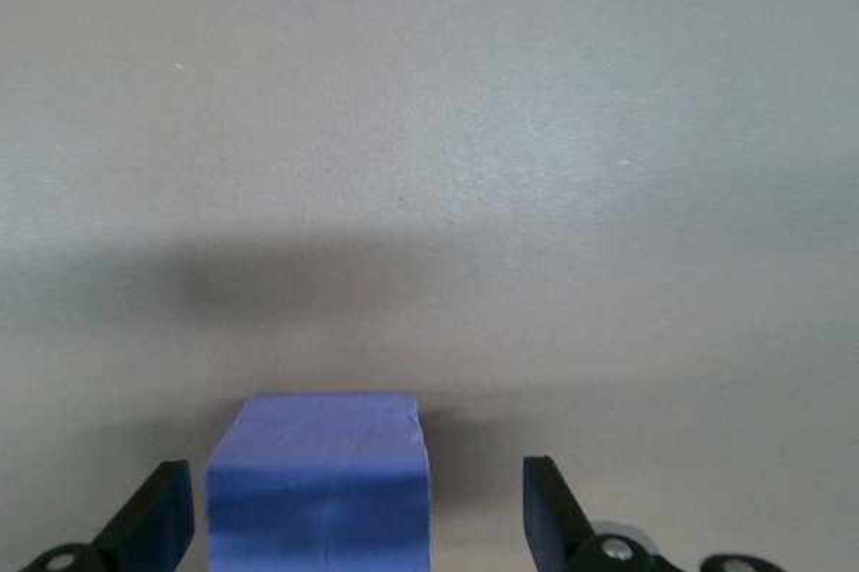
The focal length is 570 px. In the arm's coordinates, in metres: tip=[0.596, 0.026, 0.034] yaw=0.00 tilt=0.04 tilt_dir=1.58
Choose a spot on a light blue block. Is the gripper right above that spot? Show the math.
Light blue block: at (316, 491)
Where the gripper would land: (359, 466)
Gap right in the image ≈ -0.010 m
Gap up in the image ≈ 0.002 m
Image right, in the arm's axes = (cos(yaw), sin(yaw)) = (cos(0.00), sin(0.00)) = (1.000, 0.000)
Image up, in the arm's axes = (-sin(yaw), cos(yaw)) = (0.000, 1.000)
Move = gap right × image right + gap up × image up = -0.010 × (1.000, 0.000) + 0.002 × (0.000, 1.000) = (-0.010, 0.002) m
Target = tip + move = (0.596, 0.026) + (-0.010, 0.002) = (0.586, 0.028) m
Length of the move = √((-0.010)² + 0.002²) = 0.010 m
Lined up (within 0.02 m)? 0.010 < 0.02, so yes
